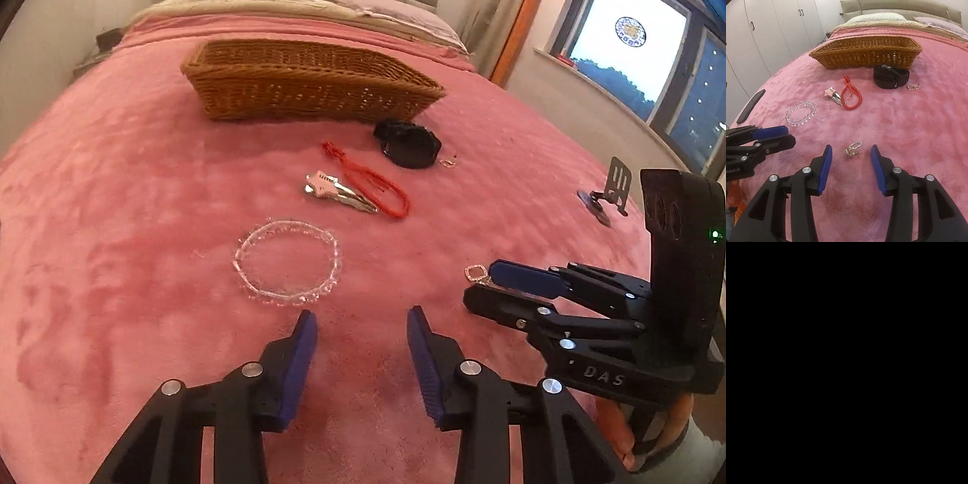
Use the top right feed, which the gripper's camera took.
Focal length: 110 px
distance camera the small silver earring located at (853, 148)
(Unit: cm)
12.8 cm
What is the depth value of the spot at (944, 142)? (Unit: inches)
3.9 in
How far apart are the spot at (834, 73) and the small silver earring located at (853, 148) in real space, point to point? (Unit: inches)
8.4 in
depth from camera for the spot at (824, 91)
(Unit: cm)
22.5 cm
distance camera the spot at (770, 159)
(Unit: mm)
141 mm
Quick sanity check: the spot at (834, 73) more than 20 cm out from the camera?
yes
